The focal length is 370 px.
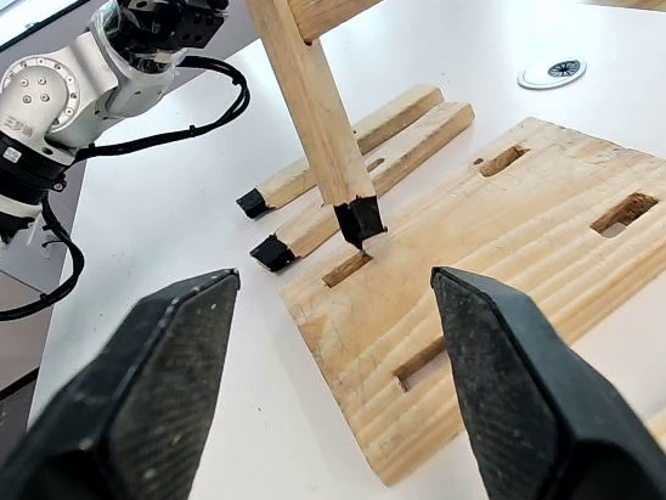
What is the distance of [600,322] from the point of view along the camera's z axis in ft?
0.611

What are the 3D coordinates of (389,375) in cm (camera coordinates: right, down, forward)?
(3.0, 6.6, 19.1)

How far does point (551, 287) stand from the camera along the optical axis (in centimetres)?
18.8

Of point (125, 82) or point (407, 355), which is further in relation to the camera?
point (125, 82)

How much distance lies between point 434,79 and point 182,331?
0.462 meters

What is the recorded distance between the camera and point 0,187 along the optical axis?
289 millimetres

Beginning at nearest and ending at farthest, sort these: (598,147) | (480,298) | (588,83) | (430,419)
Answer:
(480,298) → (430,419) → (598,147) → (588,83)

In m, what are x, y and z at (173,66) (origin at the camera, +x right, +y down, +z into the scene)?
(-0.132, -0.151, 0.312)

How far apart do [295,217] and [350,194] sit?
0.421ft

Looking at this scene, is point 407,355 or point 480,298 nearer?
point 480,298

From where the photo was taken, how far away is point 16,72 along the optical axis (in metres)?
0.278

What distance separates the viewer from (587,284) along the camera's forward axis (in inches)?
7.18

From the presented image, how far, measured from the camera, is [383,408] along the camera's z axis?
0.180 m

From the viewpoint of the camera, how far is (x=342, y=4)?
178mm

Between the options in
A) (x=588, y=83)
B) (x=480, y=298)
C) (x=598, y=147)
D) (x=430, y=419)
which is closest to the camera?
(x=480, y=298)

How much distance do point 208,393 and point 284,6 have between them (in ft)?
0.599

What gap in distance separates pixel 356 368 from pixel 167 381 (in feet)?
0.496

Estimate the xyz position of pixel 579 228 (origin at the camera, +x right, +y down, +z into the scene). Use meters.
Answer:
(0.135, -0.012, 0.206)

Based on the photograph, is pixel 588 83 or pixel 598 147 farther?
pixel 588 83

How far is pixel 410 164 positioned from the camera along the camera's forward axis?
342mm

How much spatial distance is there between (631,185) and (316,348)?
20.2 centimetres

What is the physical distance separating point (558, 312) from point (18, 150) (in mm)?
382

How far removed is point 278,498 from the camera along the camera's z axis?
0.189 metres
